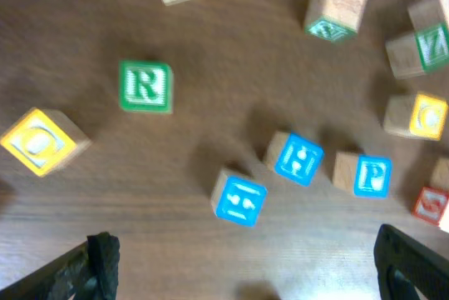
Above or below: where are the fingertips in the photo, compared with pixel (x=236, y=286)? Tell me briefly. In the photo, the fingertips are above pixel (x=236, y=286).
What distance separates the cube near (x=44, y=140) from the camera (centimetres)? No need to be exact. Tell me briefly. That's 16 centimetres.
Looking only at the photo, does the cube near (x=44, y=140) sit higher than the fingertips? Yep.
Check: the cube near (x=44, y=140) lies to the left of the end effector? yep
